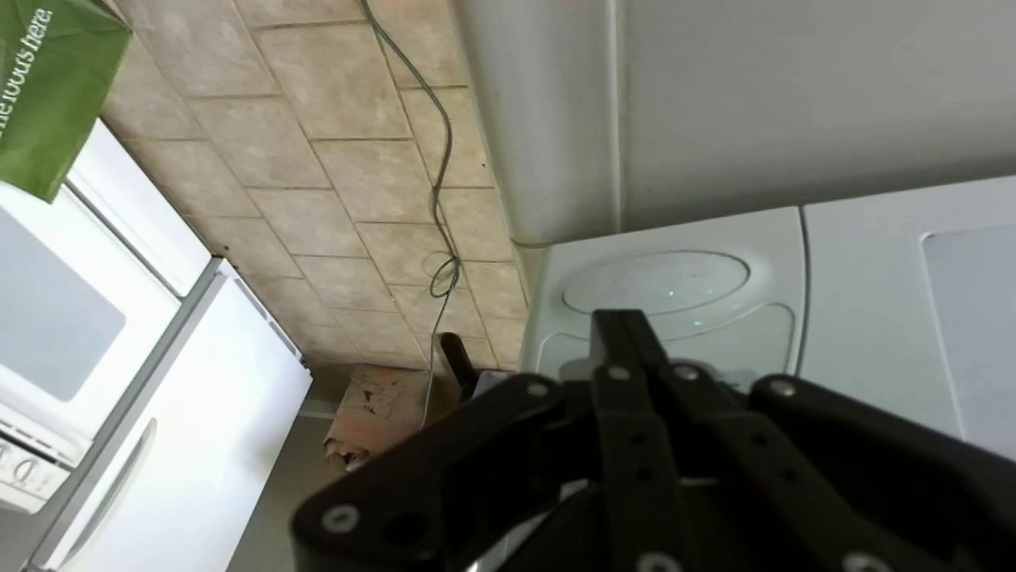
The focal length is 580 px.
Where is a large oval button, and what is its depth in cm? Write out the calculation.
Location: (657, 283)
Edges: (564, 296), (748, 270)
Size in the image = sqrt((748 - 564)^2 + (296 - 270)^2) = 186 px
Actual size ≈ 6.3 cm
Distance = focal length * actual size / size in the image = 580 * 6.3 / 186 = 19.6 cm
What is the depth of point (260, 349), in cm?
235.2
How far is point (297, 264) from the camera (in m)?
2.102
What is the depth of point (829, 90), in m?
0.184
